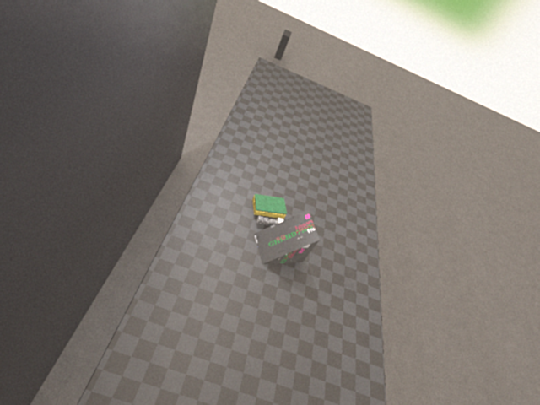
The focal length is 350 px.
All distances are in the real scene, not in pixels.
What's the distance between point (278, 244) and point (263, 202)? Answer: 160 mm
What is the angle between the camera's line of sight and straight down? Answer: 46 deg
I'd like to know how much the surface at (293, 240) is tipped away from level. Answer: 42 deg
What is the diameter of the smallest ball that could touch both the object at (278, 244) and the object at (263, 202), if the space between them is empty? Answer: 55 mm
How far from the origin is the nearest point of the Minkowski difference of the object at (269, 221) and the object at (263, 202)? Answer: 16 mm
